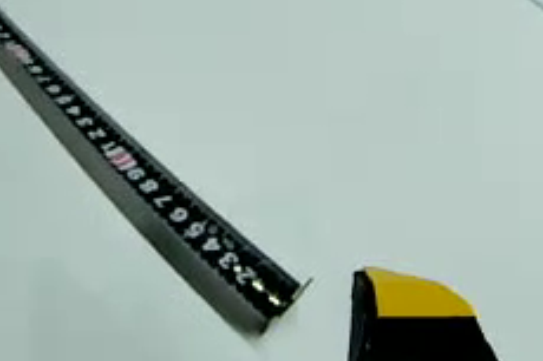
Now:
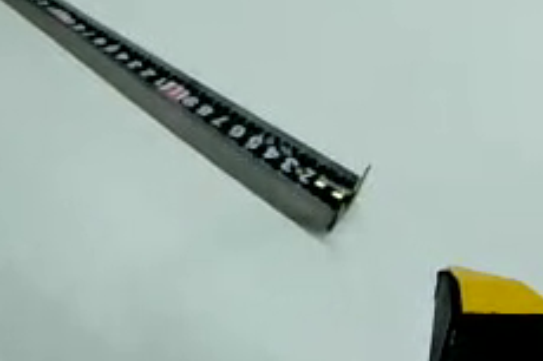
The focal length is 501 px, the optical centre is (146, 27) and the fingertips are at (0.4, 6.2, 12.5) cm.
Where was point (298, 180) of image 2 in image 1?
[235, 280]
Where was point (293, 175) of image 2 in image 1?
[231, 274]
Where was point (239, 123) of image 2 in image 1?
[183, 206]
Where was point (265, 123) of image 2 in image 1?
[210, 210]
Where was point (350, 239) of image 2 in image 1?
[282, 346]
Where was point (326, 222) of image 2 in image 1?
[258, 328]
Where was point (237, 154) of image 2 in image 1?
[175, 240]
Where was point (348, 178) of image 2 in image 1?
[288, 284]
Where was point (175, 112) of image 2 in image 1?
[118, 182]
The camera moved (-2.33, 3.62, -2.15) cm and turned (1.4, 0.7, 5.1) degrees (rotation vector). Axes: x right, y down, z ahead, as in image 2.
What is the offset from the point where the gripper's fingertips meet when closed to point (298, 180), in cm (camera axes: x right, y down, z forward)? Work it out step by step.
Match in image 1: (235, 280)
Lens distortion: too large to triangulate
Estimated depth ≈ 20.1 cm
Right of the camera ≈ 6.5 cm
Down from the camera ≈ 6.6 cm
From the fingertips = (right, down, depth) − fingertips = (6.5, 6.6, 20.1) − (0.4, 6.2, 12.5) = (6.1, 0.4, 7.6) cm
Between the fingers? no
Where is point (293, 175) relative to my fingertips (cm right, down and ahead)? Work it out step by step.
Match in image 1: (231, 274)
Lens distortion: too large to triangulate
Estimated depth ≈ 20.4 cm
Right of the camera ≈ 6.4 cm
Down from the camera ≈ 6.4 cm
From the fingertips = (right, down, depth) − fingertips = (6.4, 6.4, 20.4) − (0.4, 6.2, 12.5) = (6.0, 0.2, 7.9) cm
Between the fingers? no
